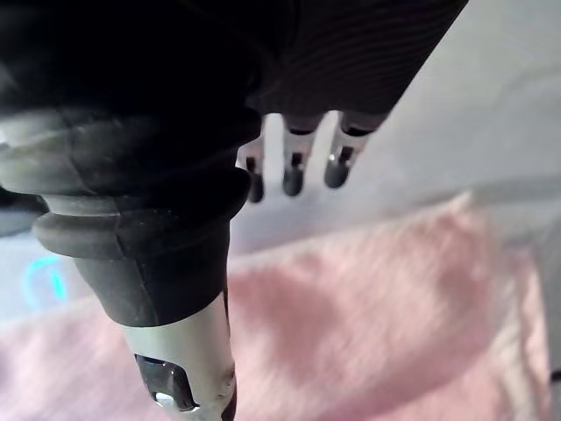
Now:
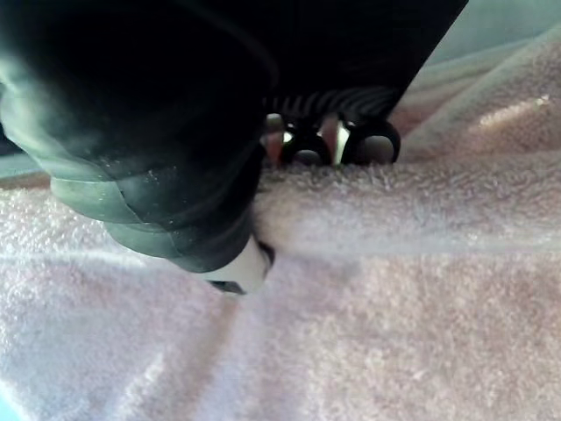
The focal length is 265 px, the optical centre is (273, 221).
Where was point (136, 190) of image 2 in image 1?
moved
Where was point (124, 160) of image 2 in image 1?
on the gripper
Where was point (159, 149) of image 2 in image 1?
on the gripper
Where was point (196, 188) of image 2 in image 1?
on the gripper
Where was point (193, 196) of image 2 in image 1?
on the gripper
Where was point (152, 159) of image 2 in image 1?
on the gripper
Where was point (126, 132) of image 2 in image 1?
on the gripper
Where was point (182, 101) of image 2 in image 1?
on the gripper
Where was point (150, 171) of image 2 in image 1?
on the gripper
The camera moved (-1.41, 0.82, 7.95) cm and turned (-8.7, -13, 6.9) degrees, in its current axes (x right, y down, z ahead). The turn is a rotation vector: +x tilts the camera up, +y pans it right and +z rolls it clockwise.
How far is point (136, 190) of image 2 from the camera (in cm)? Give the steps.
Same point in image 1: it moved, so can't triangulate
Depth ≈ 5.6 cm
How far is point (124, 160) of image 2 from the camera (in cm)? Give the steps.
Same point in image 1: it moves with the camera, so can't triangulate
Depth ≈ 4.9 cm
